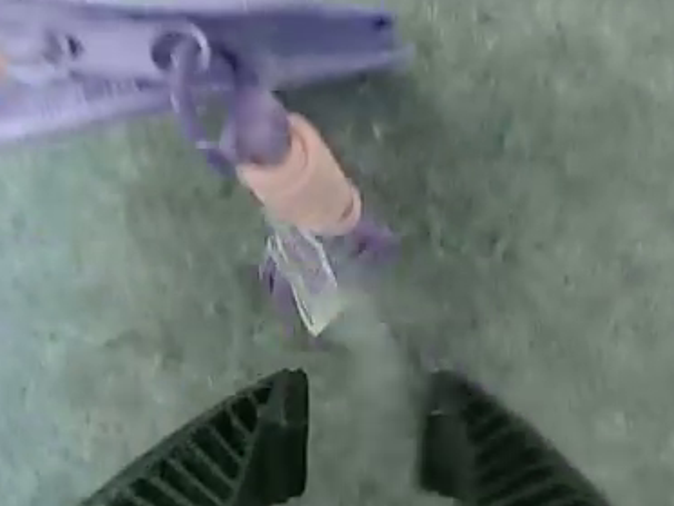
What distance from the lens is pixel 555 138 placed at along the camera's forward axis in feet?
1.009

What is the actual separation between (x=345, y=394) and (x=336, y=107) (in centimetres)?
11.2

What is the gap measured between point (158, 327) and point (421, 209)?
0.360ft

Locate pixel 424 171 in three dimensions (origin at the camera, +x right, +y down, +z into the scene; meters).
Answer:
(0.034, -0.031, 0.312)

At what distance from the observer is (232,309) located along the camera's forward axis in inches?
12.27

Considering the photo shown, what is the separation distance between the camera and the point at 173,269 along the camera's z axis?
0.319 metres

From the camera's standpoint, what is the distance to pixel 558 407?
0.286m

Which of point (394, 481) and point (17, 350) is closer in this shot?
point (394, 481)

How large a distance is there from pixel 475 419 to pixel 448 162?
0.202 meters

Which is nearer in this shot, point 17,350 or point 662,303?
point 662,303

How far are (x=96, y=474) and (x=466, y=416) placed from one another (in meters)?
0.223

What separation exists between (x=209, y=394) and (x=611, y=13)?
0.212 metres

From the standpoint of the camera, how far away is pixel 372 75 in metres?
0.324

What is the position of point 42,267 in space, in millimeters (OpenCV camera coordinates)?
(-115, 6, 327)

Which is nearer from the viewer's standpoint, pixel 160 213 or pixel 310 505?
pixel 310 505

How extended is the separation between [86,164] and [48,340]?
0.234 feet

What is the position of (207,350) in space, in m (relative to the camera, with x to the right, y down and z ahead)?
(-0.049, 0.037, 0.310)

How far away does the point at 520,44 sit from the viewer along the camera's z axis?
318 mm

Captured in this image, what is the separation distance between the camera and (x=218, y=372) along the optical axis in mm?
307

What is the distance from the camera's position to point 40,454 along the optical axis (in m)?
0.311

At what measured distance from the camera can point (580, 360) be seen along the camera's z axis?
0.947 feet
